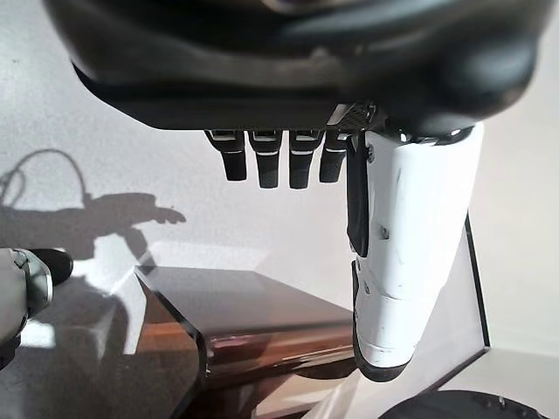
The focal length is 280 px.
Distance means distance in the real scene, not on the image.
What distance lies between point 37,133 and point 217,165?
315 millimetres

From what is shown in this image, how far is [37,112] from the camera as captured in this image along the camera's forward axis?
0.47m

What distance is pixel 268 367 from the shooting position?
10.55 inches

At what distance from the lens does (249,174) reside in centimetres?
71.1

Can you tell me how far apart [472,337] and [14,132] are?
1.74 meters

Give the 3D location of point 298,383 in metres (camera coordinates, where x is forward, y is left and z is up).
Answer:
(0.318, -0.014, -0.199)

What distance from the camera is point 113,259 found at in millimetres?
493

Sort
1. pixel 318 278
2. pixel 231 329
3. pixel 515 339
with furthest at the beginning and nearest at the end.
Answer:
1. pixel 515 339
2. pixel 318 278
3. pixel 231 329

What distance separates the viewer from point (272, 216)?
0.73 meters

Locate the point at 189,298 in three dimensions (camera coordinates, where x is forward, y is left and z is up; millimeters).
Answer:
(346, 116, -112)

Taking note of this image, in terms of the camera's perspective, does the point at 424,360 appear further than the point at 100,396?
Yes

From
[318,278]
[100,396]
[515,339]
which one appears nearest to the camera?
[100,396]

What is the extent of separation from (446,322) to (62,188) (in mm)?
1390

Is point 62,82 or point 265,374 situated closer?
point 265,374

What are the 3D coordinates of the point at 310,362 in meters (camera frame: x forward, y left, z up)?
(0.304, -0.026, -0.168)

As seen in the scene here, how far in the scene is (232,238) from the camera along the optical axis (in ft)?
2.12

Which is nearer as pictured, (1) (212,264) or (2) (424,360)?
(1) (212,264)

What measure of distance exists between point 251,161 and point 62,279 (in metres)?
0.45

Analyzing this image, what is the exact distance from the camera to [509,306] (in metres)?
1.34

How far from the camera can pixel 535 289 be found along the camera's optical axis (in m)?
1.27

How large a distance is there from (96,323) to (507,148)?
1647 millimetres

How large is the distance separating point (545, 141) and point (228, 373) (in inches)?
61.94

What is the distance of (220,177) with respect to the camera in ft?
2.15
